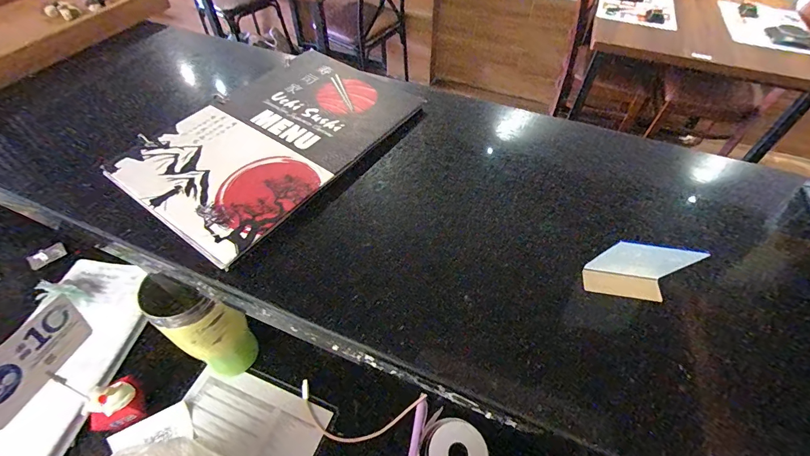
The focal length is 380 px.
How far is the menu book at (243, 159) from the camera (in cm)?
41.7
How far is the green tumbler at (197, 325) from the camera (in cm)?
48.9
